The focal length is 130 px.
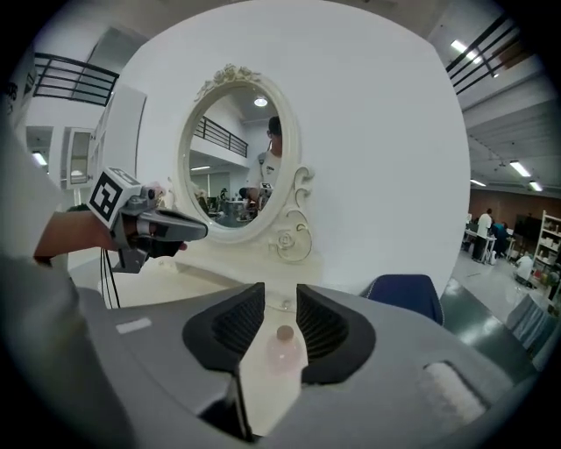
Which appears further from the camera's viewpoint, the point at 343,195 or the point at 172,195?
the point at 172,195

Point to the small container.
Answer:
(283, 349)

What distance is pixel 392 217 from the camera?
0.345m

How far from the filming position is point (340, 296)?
83 millimetres

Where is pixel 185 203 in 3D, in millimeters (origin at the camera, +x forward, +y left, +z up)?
(484, 401, 79)

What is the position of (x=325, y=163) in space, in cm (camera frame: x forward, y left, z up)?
(35.1, -12.9, 16.7)

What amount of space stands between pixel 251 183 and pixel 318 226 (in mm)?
268

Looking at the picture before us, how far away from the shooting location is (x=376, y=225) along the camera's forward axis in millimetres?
361

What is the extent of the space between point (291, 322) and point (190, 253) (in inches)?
18.02

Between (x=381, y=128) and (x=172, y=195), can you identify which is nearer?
(x=381, y=128)

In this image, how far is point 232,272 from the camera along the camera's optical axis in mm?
379

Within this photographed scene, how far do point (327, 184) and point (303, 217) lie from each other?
0.120 metres

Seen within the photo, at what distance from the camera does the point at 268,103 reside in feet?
1.149

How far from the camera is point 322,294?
0.290 ft

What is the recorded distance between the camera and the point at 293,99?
0.321m

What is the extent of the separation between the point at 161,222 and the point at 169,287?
0.419m

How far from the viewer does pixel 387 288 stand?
373 millimetres
